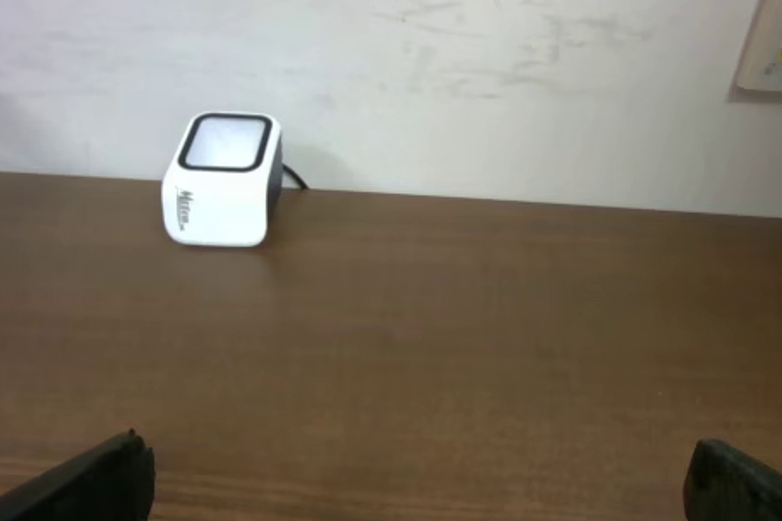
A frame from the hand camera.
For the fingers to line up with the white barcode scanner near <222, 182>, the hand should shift 17 cm to the left.
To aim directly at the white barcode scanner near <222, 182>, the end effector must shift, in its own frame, down.
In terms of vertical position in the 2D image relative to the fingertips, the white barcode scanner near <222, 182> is further up.
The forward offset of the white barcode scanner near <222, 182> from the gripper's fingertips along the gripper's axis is 39 cm.
